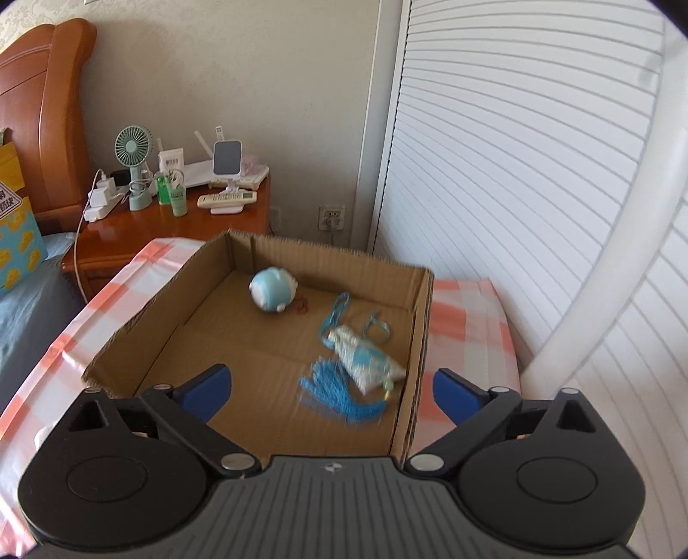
<question>Which is at a greater distance from the camera, the round blue plush seen at x=272, y=295 or the blue tasselled sachet seen at x=365, y=360?</question>
<answer>The round blue plush</answer>
<question>Which is the far one, pixel x=416, y=88 or pixel x=544, y=94?</question>
<answer>Pixel x=416, y=88</answer>
<question>What's nearer the camera in this picture, pixel x=315, y=54 or pixel x=359, y=258?</question>
<answer>Pixel x=359, y=258</answer>
<question>Tell me the distance between the camera and pixel x=504, y=240.</question>
<answer>Roughly 0.41 m</answer>
<question>Less than 0.08 m between the lens and pixel x=249, y=464?</question>
<answer>Yes</answer>
<question>Pixel x=190, y=215 is how far from the camera?</question>
<answer>Roughly 0.65 m</answer>
<question>Distance from the round blue plush seen at x=272, y=295 to the blue tasselled sachet seen at x=365, y=360?</question>
<answer>Roughly 0.12 m</answer>
